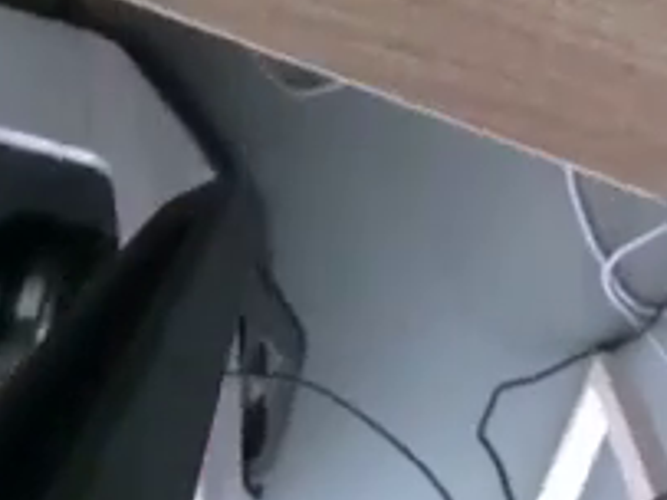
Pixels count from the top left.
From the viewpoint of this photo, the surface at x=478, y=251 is 42.5 inches away.
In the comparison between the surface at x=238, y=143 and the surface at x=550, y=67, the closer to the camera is the surface at x=550, y=67.
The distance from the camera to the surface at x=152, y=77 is 41.5 inches.
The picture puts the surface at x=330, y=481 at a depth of 45.6 inches.
